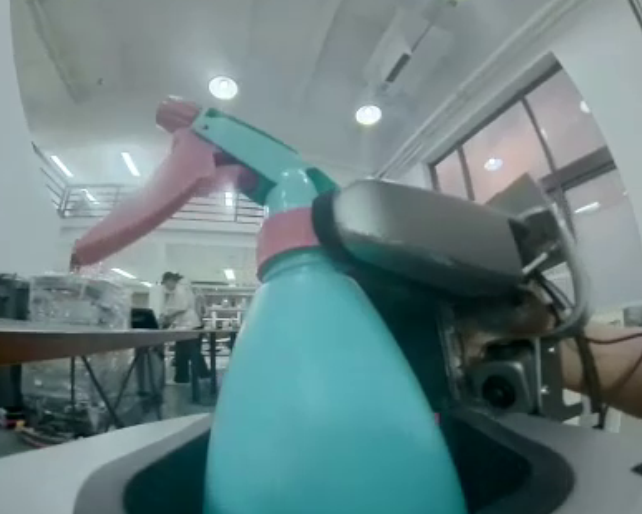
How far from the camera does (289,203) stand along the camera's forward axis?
8.6cm

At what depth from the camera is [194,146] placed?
0.111 metres

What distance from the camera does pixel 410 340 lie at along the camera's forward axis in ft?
0.336

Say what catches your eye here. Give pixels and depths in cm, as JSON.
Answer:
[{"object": "pink collar", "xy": [291, 239], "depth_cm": 7.9}]

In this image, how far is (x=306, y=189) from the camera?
0.091m

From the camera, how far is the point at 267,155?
103 millimetres

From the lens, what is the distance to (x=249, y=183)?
106mm
